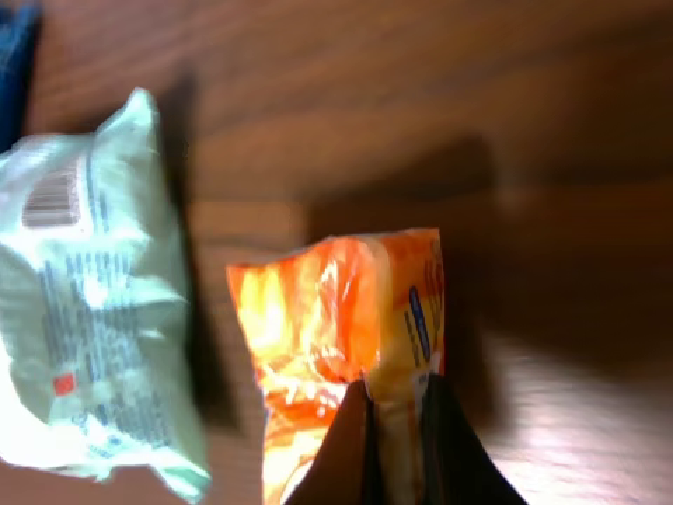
Input: Looking at this photo directly, which side of the picture is the small barcode located at (51, 205) on, left or right?
Output: left
Input: Pulling the small barcode located at (51, 205) to centre it in the picture: is the trailing edge its left or right side?
Output: left
